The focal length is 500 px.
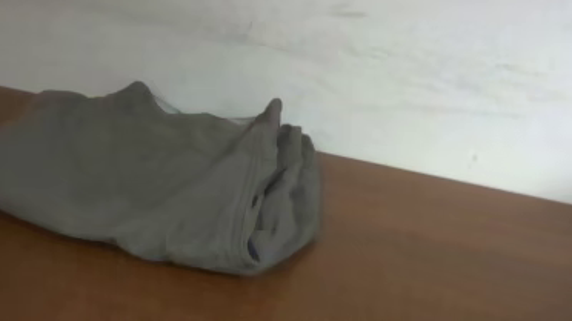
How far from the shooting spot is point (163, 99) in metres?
0.65

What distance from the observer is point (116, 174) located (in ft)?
1.48

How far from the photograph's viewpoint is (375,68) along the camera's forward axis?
58.8 centimetres

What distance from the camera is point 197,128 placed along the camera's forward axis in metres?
0.58

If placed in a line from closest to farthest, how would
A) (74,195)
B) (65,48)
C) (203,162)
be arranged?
1. (74,195)
2. (203,162)
3. (65,48)

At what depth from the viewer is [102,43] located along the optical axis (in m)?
0.64

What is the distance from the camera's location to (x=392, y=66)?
58.4cm

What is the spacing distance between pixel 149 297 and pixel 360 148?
1.163 ft

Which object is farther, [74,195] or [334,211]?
[334,211]

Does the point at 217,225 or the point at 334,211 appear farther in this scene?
the point at 334,211

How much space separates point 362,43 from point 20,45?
43.7 cm

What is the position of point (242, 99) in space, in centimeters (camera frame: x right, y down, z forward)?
(-5.5, -7.6, 63.3)

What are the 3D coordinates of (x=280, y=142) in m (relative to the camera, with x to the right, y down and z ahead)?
(-0.006, -0.020, 0.566)

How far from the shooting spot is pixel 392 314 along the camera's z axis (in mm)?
379

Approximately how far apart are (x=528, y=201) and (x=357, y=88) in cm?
25.0

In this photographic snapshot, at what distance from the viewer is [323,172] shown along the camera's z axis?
0.59 metres

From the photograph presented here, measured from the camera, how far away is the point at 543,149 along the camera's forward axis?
591 millimetres

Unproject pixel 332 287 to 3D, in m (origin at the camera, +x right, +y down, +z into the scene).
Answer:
(0.038, 0.103, 0.396)

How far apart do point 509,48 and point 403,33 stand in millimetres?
117

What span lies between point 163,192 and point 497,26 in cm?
39.3

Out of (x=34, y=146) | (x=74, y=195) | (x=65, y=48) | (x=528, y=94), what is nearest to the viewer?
(x=74, y=195)

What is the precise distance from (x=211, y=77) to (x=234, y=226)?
287mm

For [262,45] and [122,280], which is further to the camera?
[262,45]
